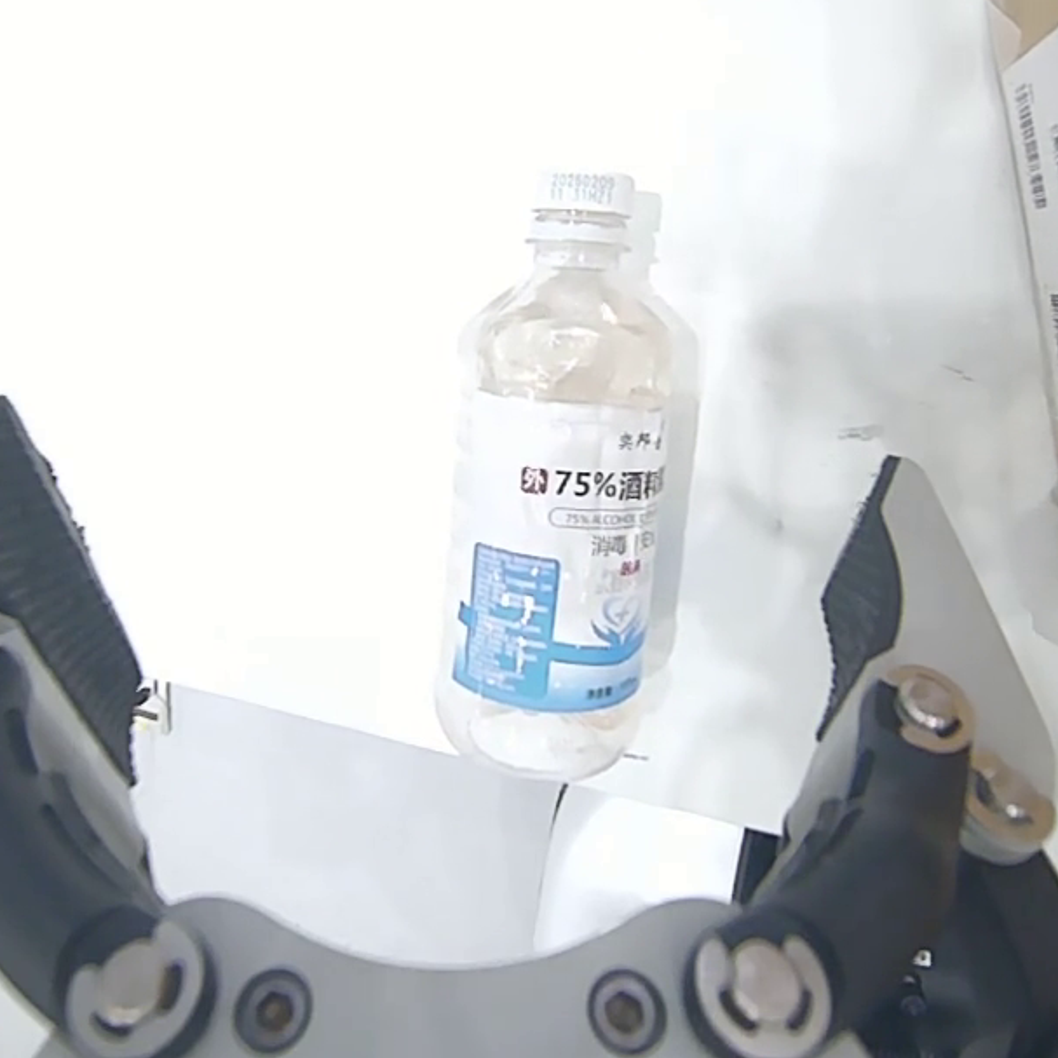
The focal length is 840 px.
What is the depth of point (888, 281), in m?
0.253
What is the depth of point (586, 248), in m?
0.233
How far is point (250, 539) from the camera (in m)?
0.335
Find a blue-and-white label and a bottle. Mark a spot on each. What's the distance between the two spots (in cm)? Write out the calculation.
Blue-and-white label: pixel (556, 490), depth ≈ 23.0 cm
Bottle: pixel (565, 368), depth ≈ 22.9 cm
Gap across the image ≈ 3.3 cm
Depth gap = 23.0 - 22.9 = 0.1 cm
Distance = √(gap across the image² + depth gap²) = √(3.3² + 0.1²) = 3.3 cm
